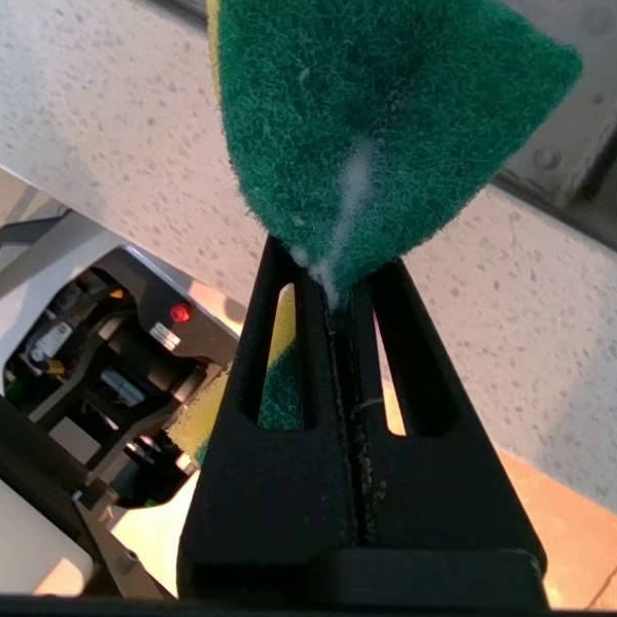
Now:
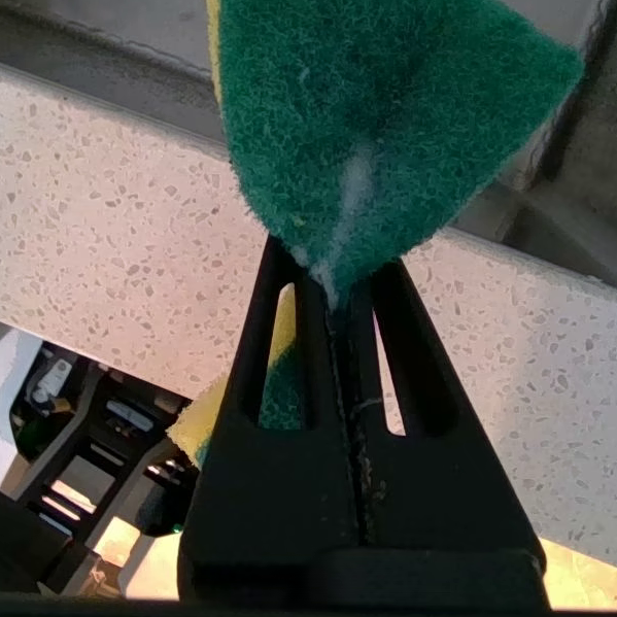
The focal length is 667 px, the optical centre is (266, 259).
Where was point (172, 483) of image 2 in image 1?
[147, 462]
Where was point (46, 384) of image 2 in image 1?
[44, 345]
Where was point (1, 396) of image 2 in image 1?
out of view
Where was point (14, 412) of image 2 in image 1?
[8, 366]
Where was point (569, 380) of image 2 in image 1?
out of view
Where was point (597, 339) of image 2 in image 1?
out of view
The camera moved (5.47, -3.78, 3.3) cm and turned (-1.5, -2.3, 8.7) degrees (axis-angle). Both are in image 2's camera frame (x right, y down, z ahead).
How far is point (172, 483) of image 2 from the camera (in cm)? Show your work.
Match in image 1: (147, 462)
Lens distortion: small
Corrected for the turn = (147, 462) rotated by (1.5, 2.3, -8.7) degrees = (205, 455)
Parallax in x = 205 − 172 = 33 px
Pixels from centre = 205 − 266 = -61 px
Depth = (focal length × move right − pixels from centre × move ahead) / parallax = (667 × 5.47 − (-61) × 3.3) / 33 = (3648.49 − (-201.3)) / 33 = 3849.79 / 33 = 116.7 cm
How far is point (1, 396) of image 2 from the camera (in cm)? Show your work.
Match in image 1: out of view, so can't triangulate
Estimated depth ≈ 102.9 cm
